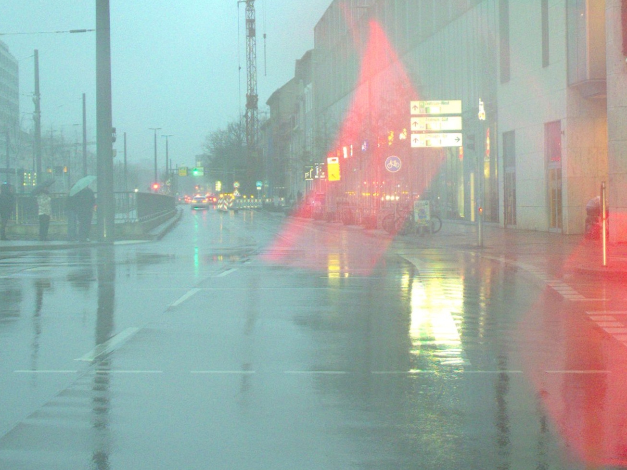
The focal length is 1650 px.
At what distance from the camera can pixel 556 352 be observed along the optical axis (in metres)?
56.3

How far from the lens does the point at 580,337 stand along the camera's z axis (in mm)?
51109

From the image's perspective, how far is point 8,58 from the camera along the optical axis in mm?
39169

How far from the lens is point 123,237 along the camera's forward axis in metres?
45.7

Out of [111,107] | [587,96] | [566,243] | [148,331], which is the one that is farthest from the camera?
[566,243]

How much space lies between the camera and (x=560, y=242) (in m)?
45.9

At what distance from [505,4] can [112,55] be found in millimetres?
16263

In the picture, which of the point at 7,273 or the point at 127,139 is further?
the point at 127,139

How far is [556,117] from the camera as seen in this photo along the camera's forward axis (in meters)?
54.5

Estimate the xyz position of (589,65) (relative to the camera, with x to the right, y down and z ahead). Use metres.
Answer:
(9.37, -5.72, 56.01)

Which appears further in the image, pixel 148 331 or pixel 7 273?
pixel 7 273

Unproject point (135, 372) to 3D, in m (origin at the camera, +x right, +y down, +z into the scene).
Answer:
(-1.40, 1.08, 12.97)

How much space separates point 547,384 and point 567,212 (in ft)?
19.9

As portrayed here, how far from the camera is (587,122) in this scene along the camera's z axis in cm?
5093

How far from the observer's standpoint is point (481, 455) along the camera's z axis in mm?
56444

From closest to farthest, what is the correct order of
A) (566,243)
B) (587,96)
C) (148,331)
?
(148,331) < (587,96) < (566,243)

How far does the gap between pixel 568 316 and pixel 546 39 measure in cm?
937

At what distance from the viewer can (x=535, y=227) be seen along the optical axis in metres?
58.4

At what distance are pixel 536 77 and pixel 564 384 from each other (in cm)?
1065

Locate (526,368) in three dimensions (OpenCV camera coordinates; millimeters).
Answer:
(7298, 4537, 56587)

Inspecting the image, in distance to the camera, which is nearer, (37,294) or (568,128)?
(37,294)

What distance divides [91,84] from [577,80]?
1788 centimetres

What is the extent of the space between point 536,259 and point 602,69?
10.0 m
